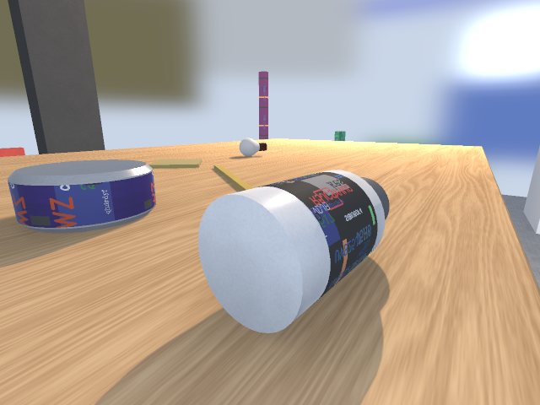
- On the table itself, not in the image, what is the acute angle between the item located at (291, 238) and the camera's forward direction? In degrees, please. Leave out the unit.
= 39
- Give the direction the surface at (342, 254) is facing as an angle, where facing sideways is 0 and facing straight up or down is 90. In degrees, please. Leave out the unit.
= 5
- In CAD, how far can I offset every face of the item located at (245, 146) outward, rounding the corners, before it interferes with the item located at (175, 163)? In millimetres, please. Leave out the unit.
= 99
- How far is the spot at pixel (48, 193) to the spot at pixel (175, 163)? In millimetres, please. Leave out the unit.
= 288
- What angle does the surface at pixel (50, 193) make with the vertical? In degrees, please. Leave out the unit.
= 0
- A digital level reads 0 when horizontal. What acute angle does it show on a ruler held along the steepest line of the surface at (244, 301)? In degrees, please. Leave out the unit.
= 90
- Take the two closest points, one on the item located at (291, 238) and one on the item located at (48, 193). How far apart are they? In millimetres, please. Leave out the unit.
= 104
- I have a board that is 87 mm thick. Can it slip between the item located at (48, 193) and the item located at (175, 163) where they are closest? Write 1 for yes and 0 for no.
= 1
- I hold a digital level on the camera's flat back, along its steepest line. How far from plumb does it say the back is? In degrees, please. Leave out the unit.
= 15
